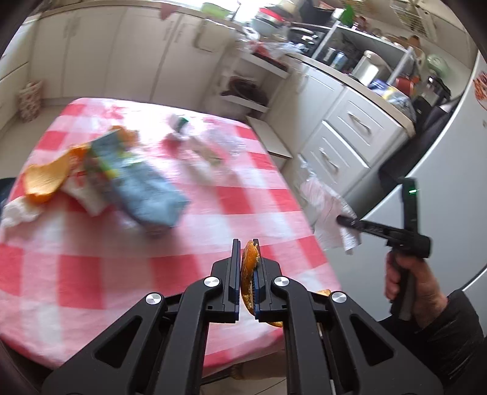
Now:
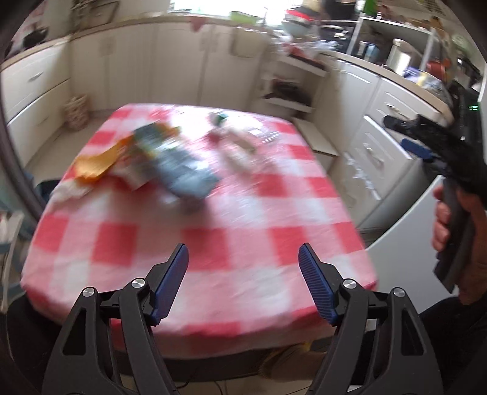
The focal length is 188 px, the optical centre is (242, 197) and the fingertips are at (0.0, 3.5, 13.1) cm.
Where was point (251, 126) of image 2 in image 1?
[215, 134]
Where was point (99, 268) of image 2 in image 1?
[69, 313]
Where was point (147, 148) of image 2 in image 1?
[106, 165]
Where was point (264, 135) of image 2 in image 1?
[228, 144]
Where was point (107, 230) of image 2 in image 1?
[68, 265]
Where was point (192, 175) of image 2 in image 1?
[158, 199]
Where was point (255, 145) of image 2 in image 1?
[220, 156]
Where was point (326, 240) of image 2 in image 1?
[292, 257]
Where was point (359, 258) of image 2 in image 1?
[324, 272]
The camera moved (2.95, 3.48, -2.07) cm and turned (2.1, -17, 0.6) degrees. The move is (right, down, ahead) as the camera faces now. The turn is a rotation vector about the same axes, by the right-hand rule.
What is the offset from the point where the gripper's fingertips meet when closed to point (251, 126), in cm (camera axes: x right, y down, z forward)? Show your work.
Match in image 1: (215, 134)
Lens distortion: too large to triangulate
Depth ≈ 32.3 cm
Right of the camera ≈ 1.6 cm
Down from the camera ≈ -12.8 cm
From the fingertips = (right, down, depth) - fingertips = (1.6, -12.8, 32.3) - (0.0, 3.5, 13.1) = (1.6, -16.3, 19.2) cm
Between the fingers? no
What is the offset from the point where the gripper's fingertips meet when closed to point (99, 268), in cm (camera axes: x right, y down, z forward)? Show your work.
Match in image 1: (69, 313)
Lens distortion: too large to triangulate
Depth ≈ 14.7 cm
Right of the camera ≈ -15.4 cm
Down from the camera ≈ 7.7 cm
From the fingertips = (right, down, depth) - fingertips = (-15.4, 7.7, 14.7) - (0.0, 3.5, 13.1) = (-15.4, 4.2, 1.6) cm
Between the fingers? no
